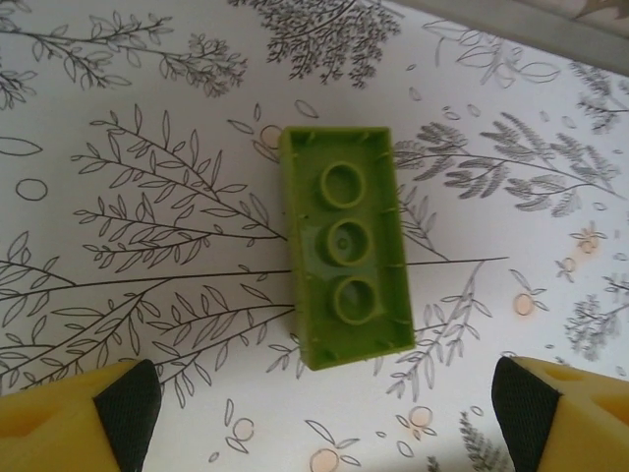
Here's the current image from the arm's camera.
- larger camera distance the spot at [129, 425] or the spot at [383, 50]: spot at [383, 50]
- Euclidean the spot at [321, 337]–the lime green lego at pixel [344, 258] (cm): 2.3
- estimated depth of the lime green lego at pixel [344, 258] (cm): 11.0
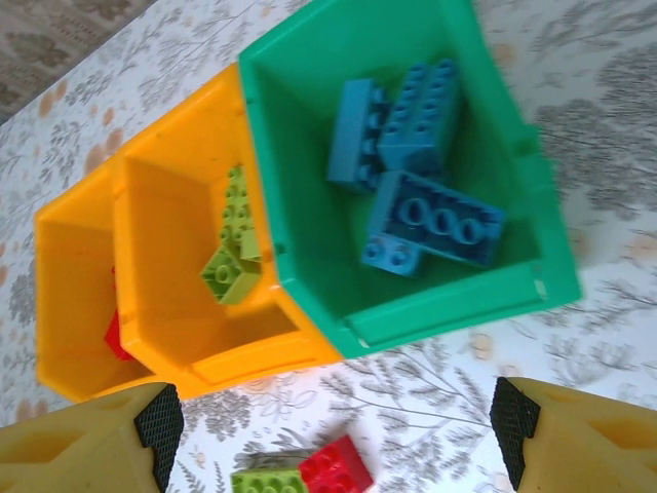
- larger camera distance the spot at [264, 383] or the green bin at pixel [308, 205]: spot at [264, 383]
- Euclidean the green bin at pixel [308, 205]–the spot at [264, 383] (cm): 14.2
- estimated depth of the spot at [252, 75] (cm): 22.4
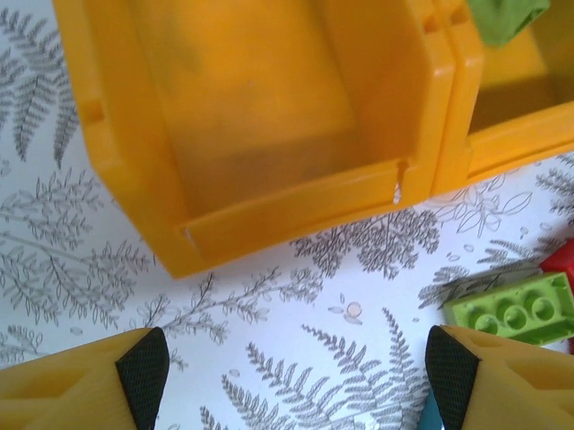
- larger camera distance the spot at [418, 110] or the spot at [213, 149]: spot at [213, 149]
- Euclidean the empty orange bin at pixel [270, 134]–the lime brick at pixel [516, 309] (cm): 15.7
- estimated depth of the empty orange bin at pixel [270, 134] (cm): 18.6
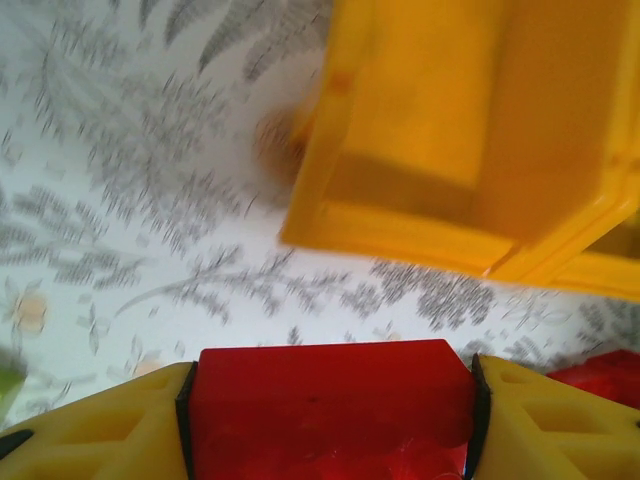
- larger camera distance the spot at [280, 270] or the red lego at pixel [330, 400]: spot at [280, 270]
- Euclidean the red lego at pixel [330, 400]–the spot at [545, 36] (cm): 20.4
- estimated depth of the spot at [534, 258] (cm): 17.8
